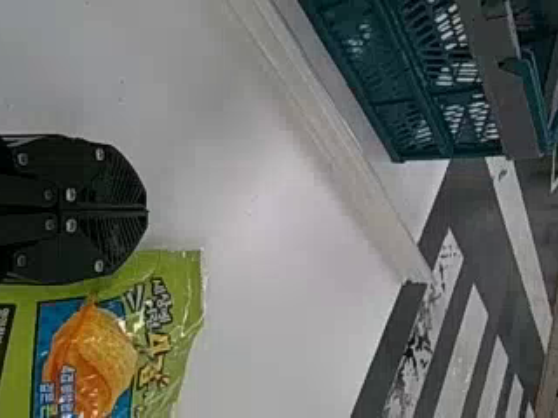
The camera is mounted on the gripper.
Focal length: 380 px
Estimate depth: the surface at 489,272. 3.3 m
what depth is the surface at 543,164 at 4.7 m
Taking depth into account, what's the distance between the surface at 543,164 and the surface at 159,267? 5.5 m
Give me the range from the camera to the surface at 551,270. 5.4 m
How big is the depth gap between the surface at 475,289 and the surface at 213,220? 2.8 m
